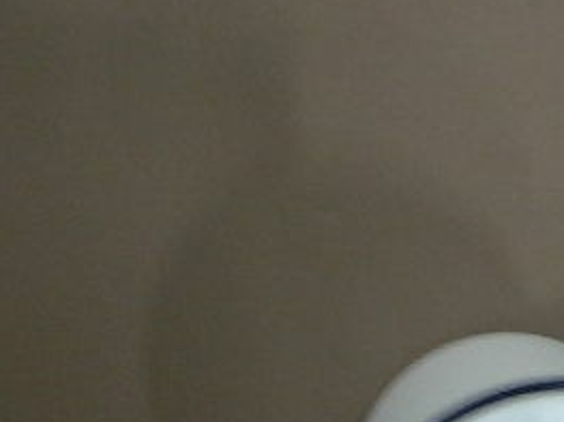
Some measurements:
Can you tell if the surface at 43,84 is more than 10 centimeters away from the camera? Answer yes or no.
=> yes
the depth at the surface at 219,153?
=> 32.7 centimeters
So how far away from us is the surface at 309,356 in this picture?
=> 32.8 centimeters
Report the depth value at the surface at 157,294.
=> 33.1 centimeters
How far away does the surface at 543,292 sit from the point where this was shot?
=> 32.0 centimeters
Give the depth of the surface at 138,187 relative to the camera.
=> 33.0 centimeters
